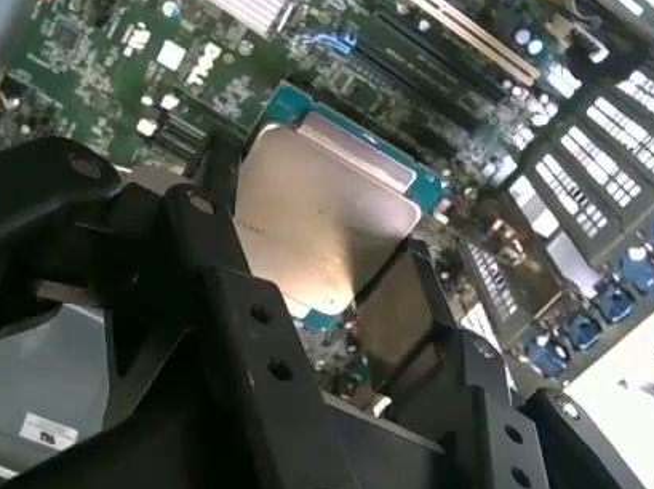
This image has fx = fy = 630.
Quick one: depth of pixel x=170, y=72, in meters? about 0.355 m
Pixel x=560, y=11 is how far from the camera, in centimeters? about 33.8 cm
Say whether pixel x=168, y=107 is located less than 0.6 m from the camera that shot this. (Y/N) Y
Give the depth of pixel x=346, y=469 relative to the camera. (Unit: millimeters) about 70 mm
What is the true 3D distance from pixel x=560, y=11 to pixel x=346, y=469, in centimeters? about 32.9 cm
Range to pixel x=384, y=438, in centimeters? about 8.8 cm
